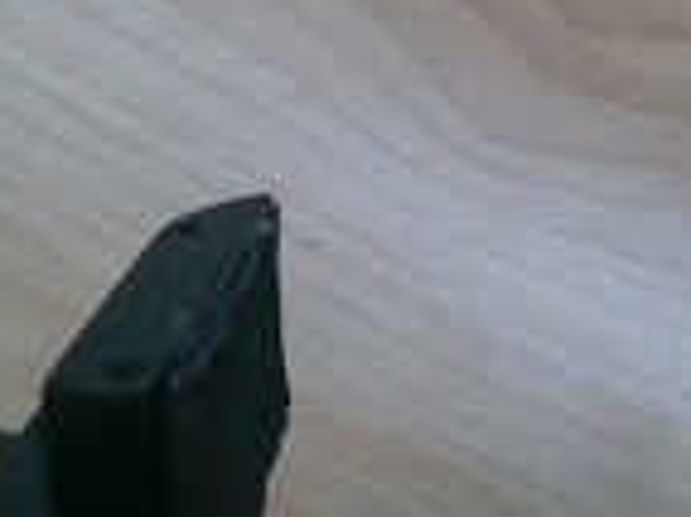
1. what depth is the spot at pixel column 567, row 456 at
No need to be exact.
15 cm
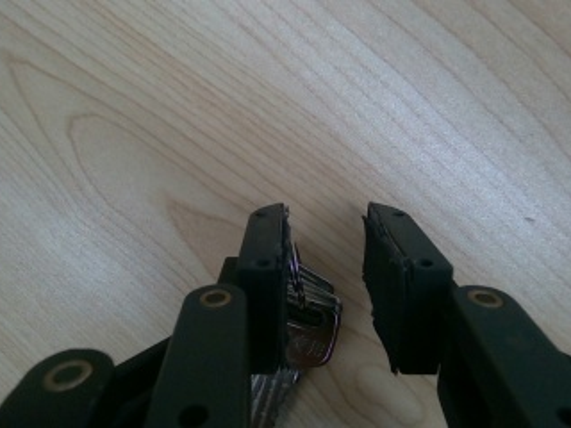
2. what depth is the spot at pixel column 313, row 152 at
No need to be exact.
12 cm
